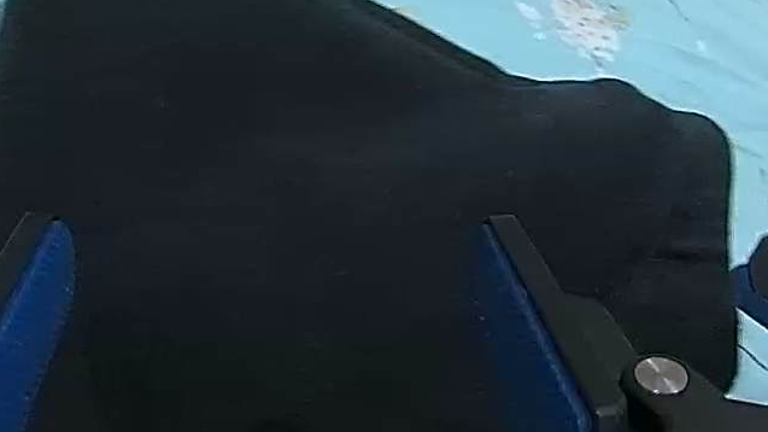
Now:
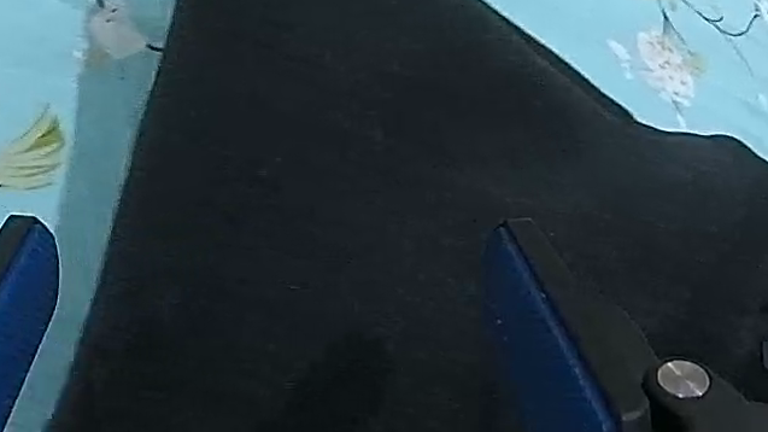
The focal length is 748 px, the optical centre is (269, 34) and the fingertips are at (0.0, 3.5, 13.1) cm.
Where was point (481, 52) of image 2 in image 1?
[299, 21]
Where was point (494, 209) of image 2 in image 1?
[328, 174]
